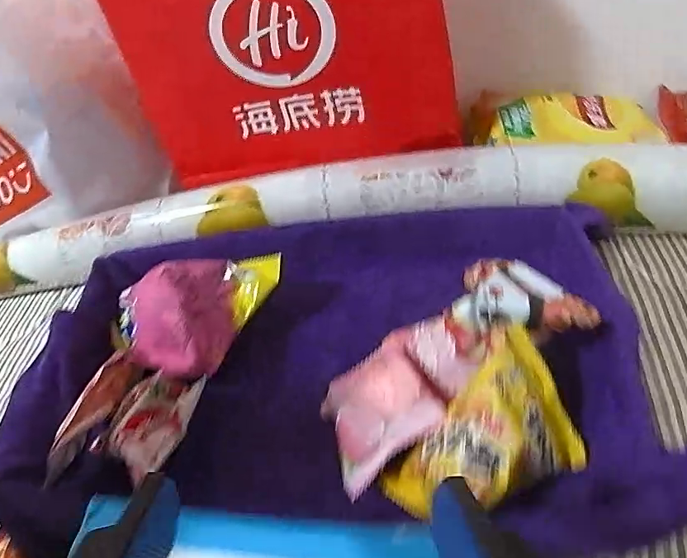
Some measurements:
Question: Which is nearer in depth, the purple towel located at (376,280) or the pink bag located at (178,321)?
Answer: pink bag

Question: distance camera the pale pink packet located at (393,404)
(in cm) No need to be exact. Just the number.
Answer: 22

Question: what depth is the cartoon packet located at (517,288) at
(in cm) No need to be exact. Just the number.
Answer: 22

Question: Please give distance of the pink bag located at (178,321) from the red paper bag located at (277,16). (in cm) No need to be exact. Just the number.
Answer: 21

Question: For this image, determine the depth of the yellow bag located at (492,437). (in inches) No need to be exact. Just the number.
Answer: 7

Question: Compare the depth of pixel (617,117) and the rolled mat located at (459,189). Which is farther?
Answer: pixel (617,117)

